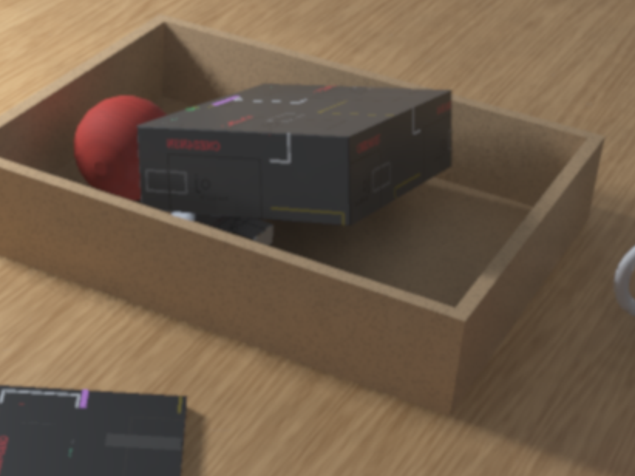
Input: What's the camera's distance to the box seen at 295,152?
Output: 1041 millimetres or so.
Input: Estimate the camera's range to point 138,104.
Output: Depth: 1173 millimetres.
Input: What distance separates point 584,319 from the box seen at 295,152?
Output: About 251 millimetres apart.
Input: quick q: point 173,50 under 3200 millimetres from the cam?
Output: yes
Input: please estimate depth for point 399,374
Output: Roughly 1014 millimetres from the viewpoint.
